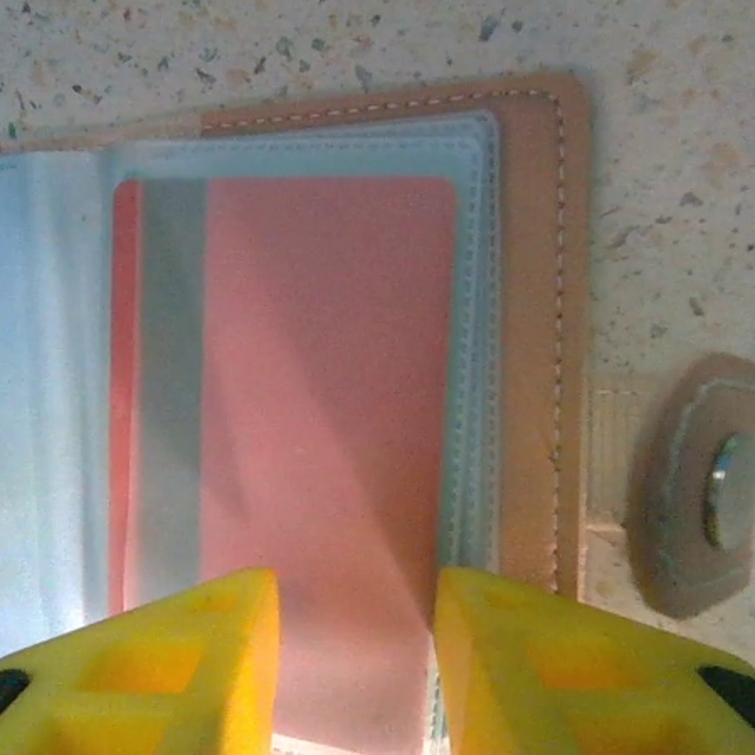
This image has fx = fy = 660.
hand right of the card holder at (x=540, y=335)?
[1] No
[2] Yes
[1]
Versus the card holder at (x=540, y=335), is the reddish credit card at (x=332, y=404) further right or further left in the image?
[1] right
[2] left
[2]
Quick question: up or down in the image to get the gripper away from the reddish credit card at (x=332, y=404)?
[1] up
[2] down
[2]
